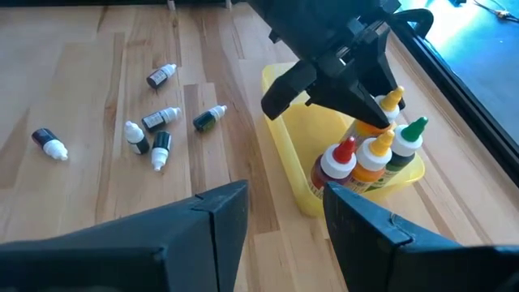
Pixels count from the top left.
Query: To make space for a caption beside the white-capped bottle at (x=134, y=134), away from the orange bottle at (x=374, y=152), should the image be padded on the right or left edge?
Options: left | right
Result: left
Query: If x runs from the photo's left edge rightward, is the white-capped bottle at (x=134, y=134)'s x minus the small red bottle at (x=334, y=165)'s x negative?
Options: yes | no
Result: yes
